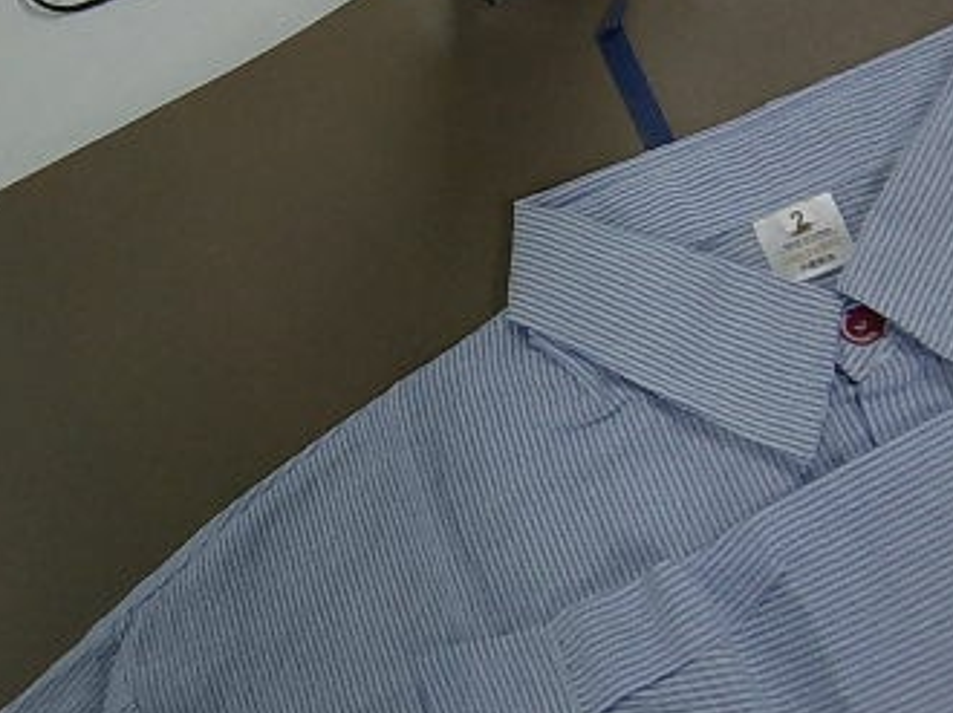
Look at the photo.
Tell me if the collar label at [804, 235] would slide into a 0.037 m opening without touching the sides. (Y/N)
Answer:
Y
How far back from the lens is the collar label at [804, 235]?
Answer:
It's 430 mm away.
